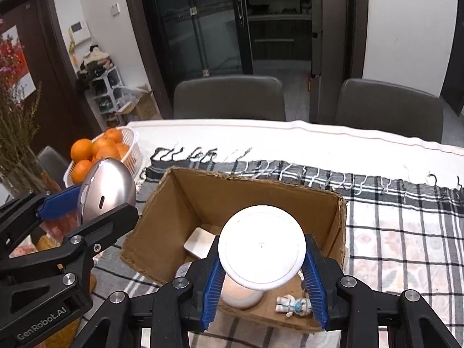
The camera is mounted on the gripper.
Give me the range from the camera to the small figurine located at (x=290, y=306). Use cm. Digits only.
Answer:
26.4
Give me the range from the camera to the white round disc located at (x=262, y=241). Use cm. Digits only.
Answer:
9.4
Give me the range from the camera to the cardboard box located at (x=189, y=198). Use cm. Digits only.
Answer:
33.2
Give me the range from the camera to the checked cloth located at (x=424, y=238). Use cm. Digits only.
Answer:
32.7
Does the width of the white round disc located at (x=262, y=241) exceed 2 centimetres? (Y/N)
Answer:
Y.
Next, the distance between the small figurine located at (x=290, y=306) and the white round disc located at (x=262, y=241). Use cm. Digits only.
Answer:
22.3
